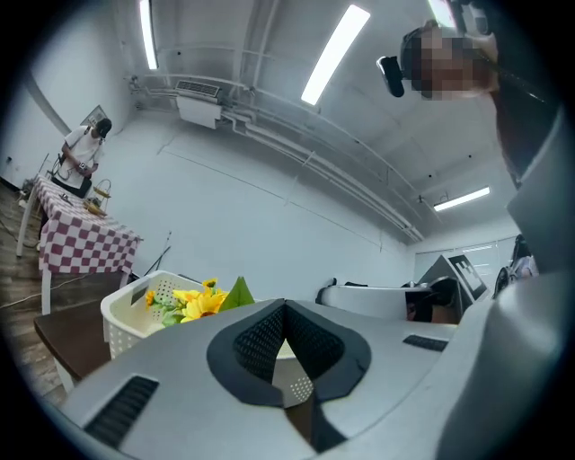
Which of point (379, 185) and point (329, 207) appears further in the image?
point (379, 185)

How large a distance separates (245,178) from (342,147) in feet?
6.957

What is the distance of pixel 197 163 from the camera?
6.296ft

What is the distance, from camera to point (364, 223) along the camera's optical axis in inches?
108.65

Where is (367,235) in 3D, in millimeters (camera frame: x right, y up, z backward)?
(1734, -151, -2703)

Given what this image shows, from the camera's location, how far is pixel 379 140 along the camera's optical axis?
212.1 centimetres

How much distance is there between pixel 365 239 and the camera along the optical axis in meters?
2.664

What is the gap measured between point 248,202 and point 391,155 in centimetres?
309.3

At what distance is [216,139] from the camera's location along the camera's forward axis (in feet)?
6.952

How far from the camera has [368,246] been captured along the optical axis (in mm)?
2657

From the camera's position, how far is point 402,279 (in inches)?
111.66

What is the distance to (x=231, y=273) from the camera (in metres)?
1.758

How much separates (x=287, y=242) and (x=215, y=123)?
243.0 cm

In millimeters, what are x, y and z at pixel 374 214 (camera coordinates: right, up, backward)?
(2103, 358, -2949)

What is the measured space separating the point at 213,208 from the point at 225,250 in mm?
654

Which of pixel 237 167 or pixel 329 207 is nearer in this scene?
pixel 237 167

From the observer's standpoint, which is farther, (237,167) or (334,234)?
(334,234)

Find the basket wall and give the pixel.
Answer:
(126, 309)
